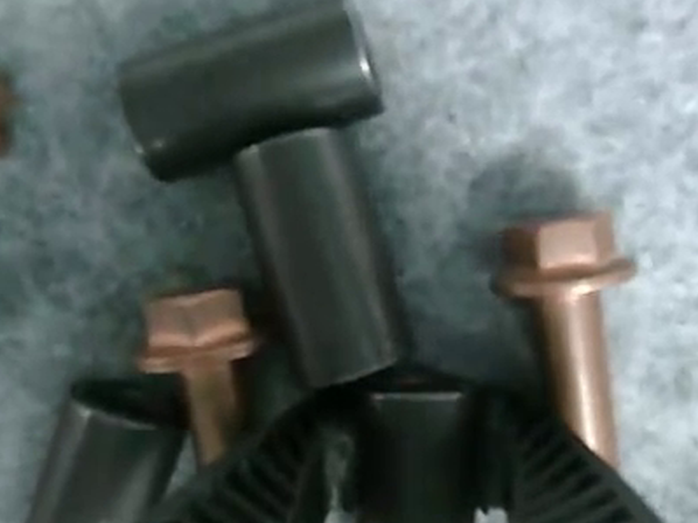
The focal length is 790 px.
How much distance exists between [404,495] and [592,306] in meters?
0.04

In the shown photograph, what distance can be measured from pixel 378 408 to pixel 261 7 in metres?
0.06

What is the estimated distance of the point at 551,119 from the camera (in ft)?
0.38

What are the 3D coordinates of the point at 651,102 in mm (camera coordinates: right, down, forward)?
(45, -24, 114)

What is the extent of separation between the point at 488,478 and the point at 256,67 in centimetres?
6.4

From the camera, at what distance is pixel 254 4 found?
12.0cm

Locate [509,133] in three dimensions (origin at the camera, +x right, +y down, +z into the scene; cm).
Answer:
(2.4, -1.9, 11.6)

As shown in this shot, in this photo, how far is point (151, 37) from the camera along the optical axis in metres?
0.12

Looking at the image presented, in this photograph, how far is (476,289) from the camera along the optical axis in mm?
118

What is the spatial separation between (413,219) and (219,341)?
0.110 ft

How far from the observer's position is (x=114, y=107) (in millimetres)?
123

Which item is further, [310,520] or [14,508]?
[14,508]

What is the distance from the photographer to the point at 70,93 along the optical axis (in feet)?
0.41

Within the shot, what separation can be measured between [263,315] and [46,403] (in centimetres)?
3.6

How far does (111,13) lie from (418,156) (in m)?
0.05

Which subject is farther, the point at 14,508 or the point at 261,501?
the point at 14,508

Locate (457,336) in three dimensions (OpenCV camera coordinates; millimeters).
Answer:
(17, 11, 119)

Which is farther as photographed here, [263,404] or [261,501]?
[263,404]

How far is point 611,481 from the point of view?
0.311 ft

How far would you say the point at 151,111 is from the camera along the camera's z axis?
10.8 centimetres

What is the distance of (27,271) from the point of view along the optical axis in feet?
0.41
